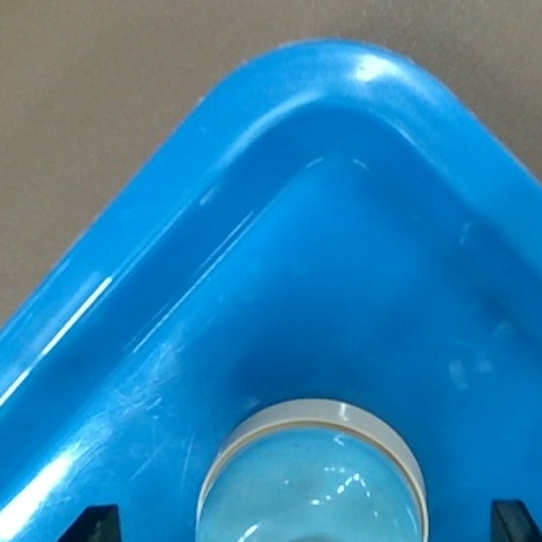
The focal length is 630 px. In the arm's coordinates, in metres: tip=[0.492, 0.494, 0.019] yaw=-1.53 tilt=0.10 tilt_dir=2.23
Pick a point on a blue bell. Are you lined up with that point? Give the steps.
Blue bell: at (314, 516)
Where the gripper would land: (307, 513)
Offset right in the image ≈ 0.007 m
Offset up in the image ≈ 0.017 m
Image right, in the arm's axes = (cos(yaw), sin(yaw)) = (cos(-1.53), sin(-1.53)) = (0.041, -0.999)
Image up, in the arm's axes = (-sin(yaw), cos(yaw)) = (0.999, 0.041)
Move = offset right * image right + offset up * image up = 0.007 * (0.041, -0.999) + 0.017 * (0.999, 0.041) = (0.017, -0.006) m
New position = tip + move = (0.492, 0.494) + (0.017, -0.006) = (0.509, 0.488) m
Distance to move = sqrt(0.017^2 + (-0.006)^2) = 0.018 m
Lined up (within 0.02 m)? 0.018 < 0.02, so yes
